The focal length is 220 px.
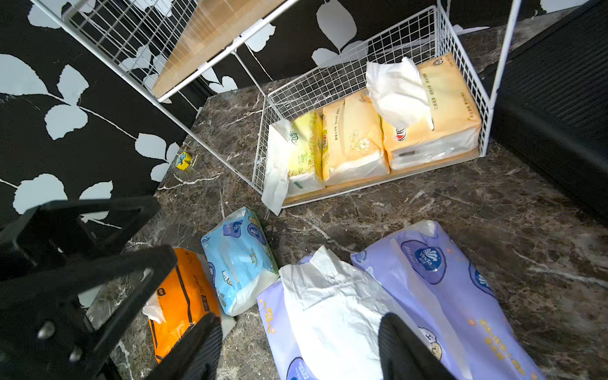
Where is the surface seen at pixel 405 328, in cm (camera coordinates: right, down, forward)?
(3.5, 4.5, 7.8)

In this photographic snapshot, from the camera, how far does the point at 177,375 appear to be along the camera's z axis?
6.0 cm

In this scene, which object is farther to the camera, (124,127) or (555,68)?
(124,127)

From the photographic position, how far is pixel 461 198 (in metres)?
0.28

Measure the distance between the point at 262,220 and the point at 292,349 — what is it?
0.741 feet

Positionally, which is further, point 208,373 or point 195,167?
point 195,167

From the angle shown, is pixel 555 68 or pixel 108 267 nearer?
pixel 108 267

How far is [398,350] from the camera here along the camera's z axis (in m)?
0.07

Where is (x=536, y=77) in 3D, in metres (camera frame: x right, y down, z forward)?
(0.236, -0.107, 0.236)

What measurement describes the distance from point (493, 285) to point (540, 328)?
41mm

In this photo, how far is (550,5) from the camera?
0.34 meters

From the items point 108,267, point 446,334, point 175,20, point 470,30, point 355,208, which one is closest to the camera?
point 108,267

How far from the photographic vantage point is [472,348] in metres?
0.17

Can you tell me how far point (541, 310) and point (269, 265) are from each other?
0.953 ft

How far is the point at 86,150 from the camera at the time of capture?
56.9 centimetres

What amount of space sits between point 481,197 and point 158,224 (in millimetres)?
680

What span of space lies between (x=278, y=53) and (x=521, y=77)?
49.7 cm

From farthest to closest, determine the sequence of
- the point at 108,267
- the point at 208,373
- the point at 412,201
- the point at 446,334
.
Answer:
the point at 412,201 > the point at 446,334 > the point at 108,267 > the point at 208,373

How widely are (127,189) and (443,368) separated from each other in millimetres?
817

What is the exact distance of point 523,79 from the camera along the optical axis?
0.24m

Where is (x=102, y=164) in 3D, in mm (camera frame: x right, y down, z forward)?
(-559, -65, 597)

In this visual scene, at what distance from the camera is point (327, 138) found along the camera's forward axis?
333 mm

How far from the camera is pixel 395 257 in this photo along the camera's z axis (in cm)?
22.1
